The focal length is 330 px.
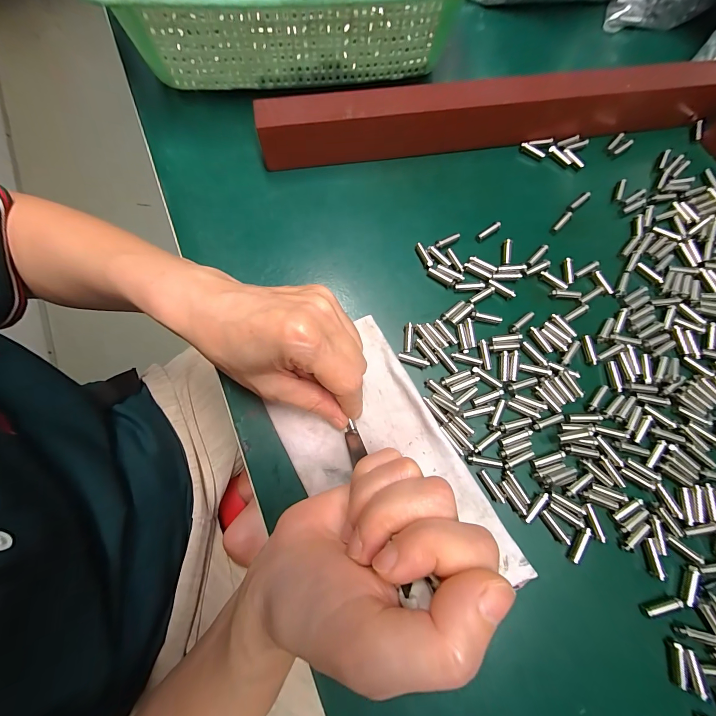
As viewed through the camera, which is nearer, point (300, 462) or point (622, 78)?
point (300, 462)

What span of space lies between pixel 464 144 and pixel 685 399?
0.24m

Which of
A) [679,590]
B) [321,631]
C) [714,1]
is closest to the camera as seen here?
[321,631]

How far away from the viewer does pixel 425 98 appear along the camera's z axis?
0.24 m

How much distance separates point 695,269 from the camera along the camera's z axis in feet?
0.79

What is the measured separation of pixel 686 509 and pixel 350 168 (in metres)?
0.33

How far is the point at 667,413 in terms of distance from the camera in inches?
8.28

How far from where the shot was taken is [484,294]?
233 mm

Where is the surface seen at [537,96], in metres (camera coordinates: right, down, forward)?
(0.135, -0.196, 0.245)

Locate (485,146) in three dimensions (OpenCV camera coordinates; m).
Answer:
(0.107, -0.178, 0.276)

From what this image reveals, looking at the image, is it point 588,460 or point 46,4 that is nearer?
point 588,460

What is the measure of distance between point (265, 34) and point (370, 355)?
243 mm

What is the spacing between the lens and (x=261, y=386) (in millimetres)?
178

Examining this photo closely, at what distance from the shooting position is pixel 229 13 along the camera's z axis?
21.7 centimetres

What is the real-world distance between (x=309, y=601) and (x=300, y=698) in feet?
1.07

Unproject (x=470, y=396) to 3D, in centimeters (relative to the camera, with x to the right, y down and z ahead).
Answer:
(7.3, 2.5, 21.1)

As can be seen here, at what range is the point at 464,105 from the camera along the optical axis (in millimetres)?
240

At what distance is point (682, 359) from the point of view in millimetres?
222

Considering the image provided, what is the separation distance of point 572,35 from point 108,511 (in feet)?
2.04

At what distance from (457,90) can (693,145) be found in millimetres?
216

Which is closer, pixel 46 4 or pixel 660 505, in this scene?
pixel 660 505

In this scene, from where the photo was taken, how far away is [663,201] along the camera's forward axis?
26.1 cm

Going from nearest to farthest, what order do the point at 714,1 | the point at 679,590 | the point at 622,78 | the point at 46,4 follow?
the point at 679,590 → the point at 622,78 → the point at 714,1 → the point at 46,4
